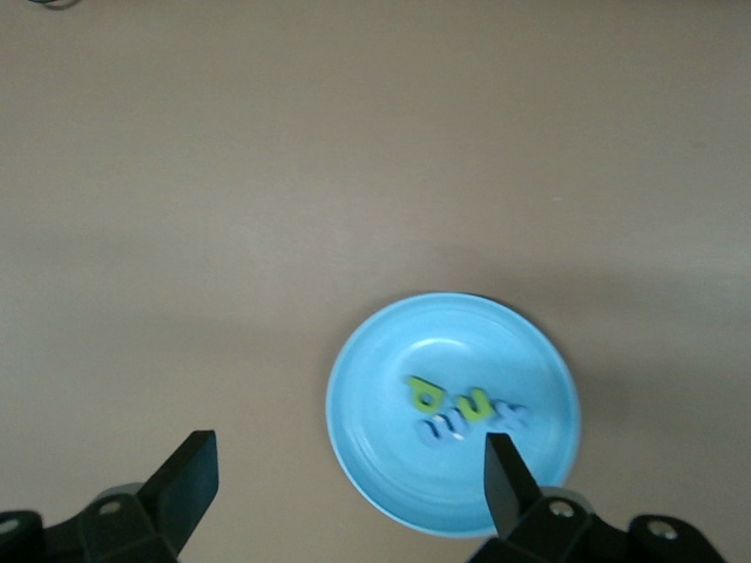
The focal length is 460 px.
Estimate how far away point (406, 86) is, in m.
0.385
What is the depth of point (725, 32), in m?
0.339
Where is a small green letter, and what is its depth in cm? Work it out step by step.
Location: (426, 393)
Endpoints: (416, 407), (429, 382)
Apparent size = sqrt((429 - 416)^2 + (407 - 382)^2) = 28 px
True size: about 2.4 cm
Depth = focal length * true size / apparent size = 460 * 2.4 / 28 = 39.4 cm
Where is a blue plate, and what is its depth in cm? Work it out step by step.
Location: (411, 419)
Endpoints: (352, 481), (548, 341)
Apparent size = sqrt((548 - 352)^2 + (481 - 341)^2) = 241 px
True size: about 19.8 cm
Depth = focal length * true size / apparent size = 460 * 19.8 / 241 = 37.8 cm
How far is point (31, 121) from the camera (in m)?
0.457
